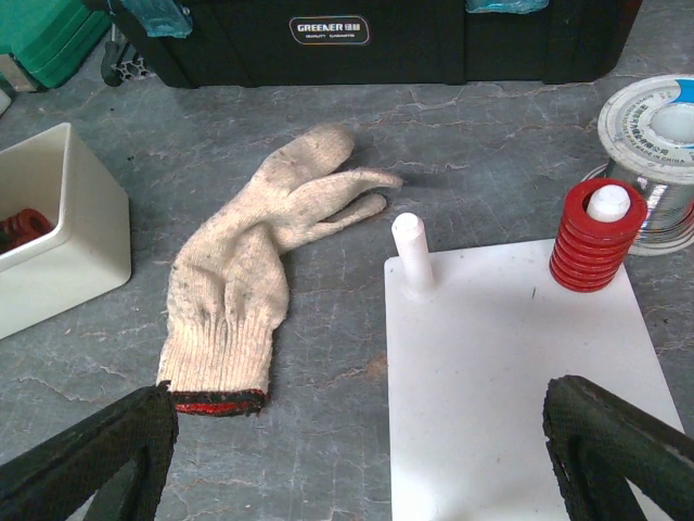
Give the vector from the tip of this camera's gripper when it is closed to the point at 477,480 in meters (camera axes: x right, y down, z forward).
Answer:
(0.055, 0.060, 0.080)

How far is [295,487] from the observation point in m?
0.20

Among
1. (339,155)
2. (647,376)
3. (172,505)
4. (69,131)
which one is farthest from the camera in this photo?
(69,131)

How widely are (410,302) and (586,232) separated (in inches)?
3.51

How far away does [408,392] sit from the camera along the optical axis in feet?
0.66

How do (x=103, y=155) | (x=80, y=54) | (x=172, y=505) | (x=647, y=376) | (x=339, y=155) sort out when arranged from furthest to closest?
(x=80, y=54)
(x=103, y=155)
(x=339, y=155)
(x=172, y=505)
(x=647, y=376)

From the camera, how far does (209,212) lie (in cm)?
31.6

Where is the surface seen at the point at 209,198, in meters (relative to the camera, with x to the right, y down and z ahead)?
(-0.103, -0.046, 0.323)

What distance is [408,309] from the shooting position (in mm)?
220

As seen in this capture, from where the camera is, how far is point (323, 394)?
0.23 metres

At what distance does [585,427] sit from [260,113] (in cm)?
34.0

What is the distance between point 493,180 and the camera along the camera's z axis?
26.5 centimetres

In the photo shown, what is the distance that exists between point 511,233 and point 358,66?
17.7 cm

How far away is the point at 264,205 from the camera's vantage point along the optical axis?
23.6 centimetres

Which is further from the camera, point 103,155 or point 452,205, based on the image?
point 103,155

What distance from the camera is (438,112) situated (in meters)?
0.31

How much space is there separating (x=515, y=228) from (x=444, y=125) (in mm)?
98

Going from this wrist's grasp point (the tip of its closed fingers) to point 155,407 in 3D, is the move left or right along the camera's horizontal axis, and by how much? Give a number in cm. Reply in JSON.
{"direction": "left", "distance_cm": 4.0}

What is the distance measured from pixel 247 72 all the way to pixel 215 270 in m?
0.20

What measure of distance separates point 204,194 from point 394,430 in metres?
0.23

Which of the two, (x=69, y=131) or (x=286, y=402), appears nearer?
(x=286, y=402)

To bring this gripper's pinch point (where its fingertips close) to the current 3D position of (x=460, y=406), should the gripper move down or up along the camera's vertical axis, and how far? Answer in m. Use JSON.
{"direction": "down", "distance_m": 0.034}

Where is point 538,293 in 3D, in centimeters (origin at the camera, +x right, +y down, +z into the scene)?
(9.6, 1.7, 20.8)

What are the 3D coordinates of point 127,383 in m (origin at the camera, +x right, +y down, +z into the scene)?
(-0.134, 0.077, 0.259)

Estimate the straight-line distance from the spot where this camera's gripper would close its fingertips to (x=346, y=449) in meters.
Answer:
0.13

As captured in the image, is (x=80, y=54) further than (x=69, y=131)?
Yes

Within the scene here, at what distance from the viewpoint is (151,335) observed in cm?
27.2
